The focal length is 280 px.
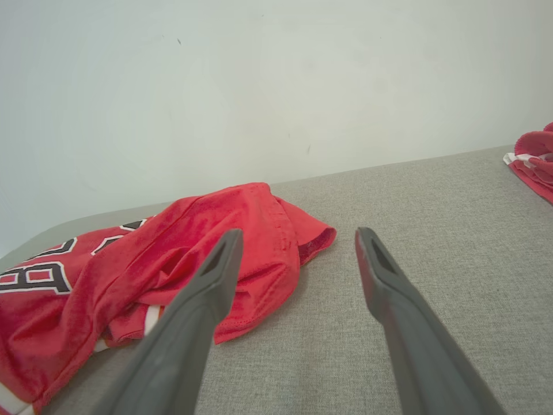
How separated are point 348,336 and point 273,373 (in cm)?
5.5

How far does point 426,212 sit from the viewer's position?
0.26m

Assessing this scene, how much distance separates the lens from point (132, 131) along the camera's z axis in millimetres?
668

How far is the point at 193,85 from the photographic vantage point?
1.922 ft

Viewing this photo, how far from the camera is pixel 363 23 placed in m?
0.47

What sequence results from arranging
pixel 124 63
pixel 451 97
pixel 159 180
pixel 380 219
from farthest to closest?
pixel 159 180
pixel 124 63
pixel 451 97
pixel 380 219

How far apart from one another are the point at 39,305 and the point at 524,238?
381mm

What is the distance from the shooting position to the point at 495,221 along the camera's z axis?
224mm

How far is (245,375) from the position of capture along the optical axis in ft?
0.59

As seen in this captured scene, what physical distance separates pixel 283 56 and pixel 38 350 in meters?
0.52

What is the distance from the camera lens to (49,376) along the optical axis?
204mm

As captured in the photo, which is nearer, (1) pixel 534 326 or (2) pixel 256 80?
(1) pixel 534 326

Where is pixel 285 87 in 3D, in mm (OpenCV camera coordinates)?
(19, -225, 543)

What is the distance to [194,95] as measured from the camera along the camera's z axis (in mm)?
596

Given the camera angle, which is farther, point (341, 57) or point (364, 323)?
point (341, 57)

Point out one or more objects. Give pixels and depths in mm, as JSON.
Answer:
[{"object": "garment", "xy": [142, 260], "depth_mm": 236}]

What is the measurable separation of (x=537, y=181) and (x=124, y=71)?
0.71 meters

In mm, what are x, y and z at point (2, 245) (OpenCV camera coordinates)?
(-894, 126, 976)
